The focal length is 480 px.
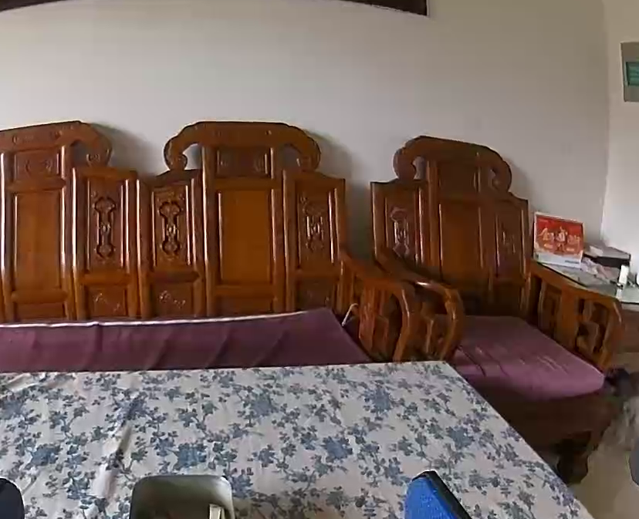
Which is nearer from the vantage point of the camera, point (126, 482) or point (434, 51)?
point (126, 482)

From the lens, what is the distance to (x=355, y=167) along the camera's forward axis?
1727mm

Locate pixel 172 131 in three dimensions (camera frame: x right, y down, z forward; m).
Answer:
(-0.484, -0.456, 1.548)

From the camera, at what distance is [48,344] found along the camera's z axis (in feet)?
3.984

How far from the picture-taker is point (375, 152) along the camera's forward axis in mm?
1735

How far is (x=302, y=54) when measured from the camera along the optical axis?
5.268ft

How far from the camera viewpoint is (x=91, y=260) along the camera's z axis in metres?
1.452

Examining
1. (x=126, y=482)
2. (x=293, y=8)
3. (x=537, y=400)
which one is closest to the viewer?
(x=126, y=482)

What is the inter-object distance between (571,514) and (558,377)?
29.98 inches

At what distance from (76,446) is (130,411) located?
13.2cm

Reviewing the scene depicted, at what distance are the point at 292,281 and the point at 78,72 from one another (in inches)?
41.56

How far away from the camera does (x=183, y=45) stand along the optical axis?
1.497m

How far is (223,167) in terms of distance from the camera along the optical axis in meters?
1.566

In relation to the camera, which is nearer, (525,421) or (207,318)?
(525,421)

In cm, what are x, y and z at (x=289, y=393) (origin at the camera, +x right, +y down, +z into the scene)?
(-5.3, 25.2, 87.0)

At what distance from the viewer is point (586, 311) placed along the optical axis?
1503mm

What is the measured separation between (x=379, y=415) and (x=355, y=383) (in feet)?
0.402
